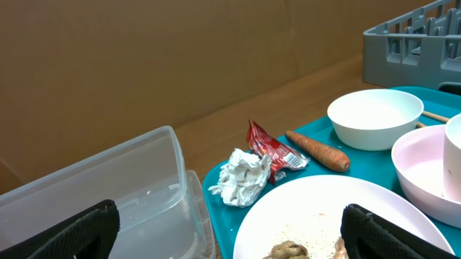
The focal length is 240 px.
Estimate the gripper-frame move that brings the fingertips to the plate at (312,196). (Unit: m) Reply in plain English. The TCP reaches the plate at (312,196) after a tool-frame translation of 0.100 m right, 0.125 m down and 0.149 m forward.
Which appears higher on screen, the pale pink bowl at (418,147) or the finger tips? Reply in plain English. In the picture, the pale pink bowl at (418,147) appears higher than the finger tips.
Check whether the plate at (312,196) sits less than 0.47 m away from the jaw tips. yes
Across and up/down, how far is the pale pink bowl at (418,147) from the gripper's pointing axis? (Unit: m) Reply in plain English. To center the pale pink bowl at (418,147) on the tool axis, the gripper moves 0.220 m right and 0.065 m down.
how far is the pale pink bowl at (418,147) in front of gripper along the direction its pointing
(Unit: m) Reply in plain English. For the fingertips to be even with the pale pink bowl, the arm must advance 0.165 m.
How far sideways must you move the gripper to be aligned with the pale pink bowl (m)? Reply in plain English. The left/right displacement of the pale pink bowl relative to the tool tip is 0.220 m right.
